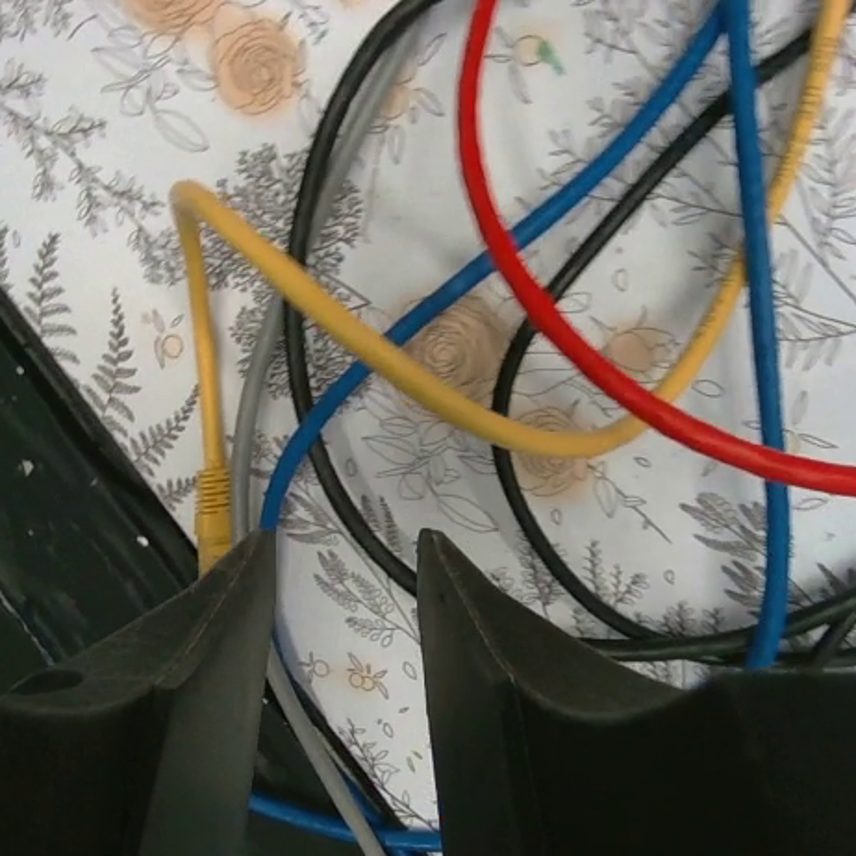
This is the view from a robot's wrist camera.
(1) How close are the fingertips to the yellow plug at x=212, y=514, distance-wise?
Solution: 3.9 inches.
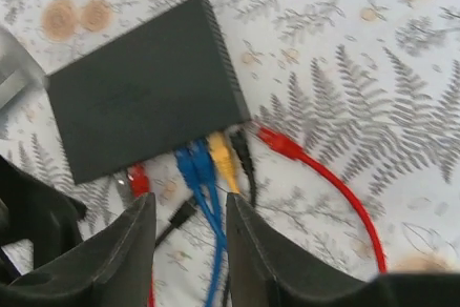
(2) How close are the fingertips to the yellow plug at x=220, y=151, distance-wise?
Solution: 6.3 inches.
